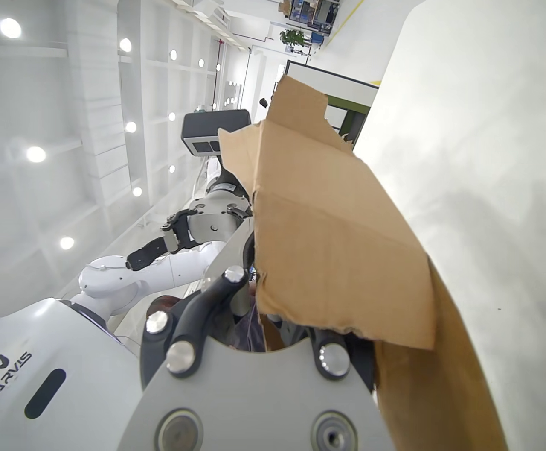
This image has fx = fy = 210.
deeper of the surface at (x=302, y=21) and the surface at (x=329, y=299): the surface at (x=302, y=21)
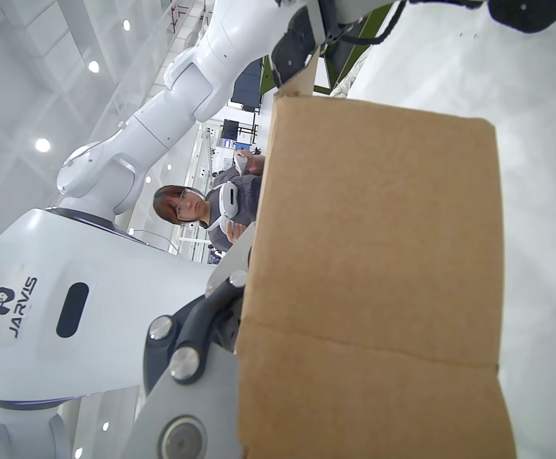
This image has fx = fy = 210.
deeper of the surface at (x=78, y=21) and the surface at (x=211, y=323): the surface at (x=78, y=21)
